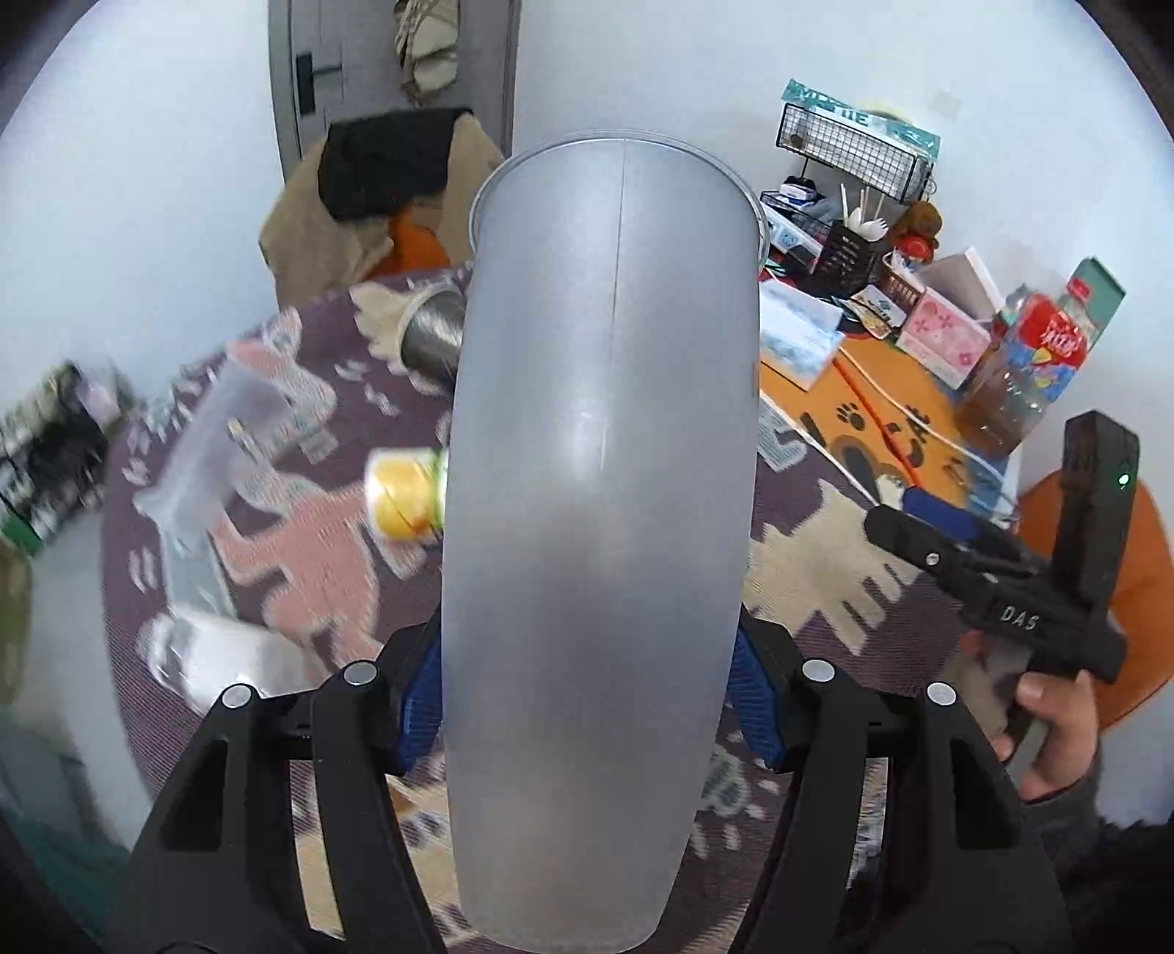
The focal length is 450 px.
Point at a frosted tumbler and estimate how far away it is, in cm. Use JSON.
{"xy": [605, 415], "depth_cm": 8.3}
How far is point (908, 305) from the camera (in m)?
0.60
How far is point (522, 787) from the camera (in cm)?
7.5
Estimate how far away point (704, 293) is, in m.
0.09
